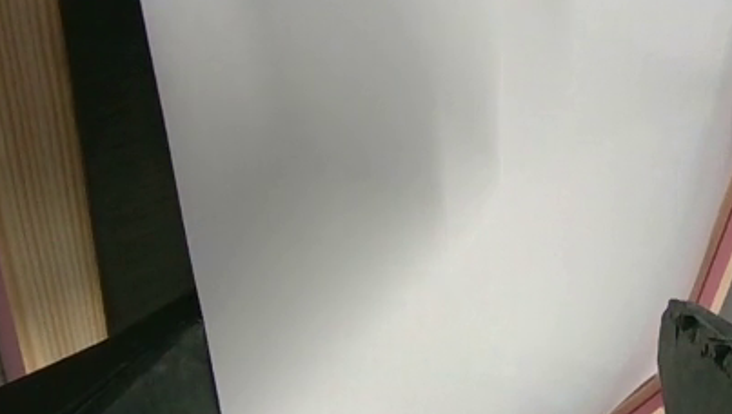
Quick sanity check: point [109, 304] more than 40 centimeters out from the camera?
no

Would point [164, 369] be farther from the viewpoint than point [275, 135]?
no

In this picture, how far from the camera is point [11, 198], in centimetres? Digits only.
13.7

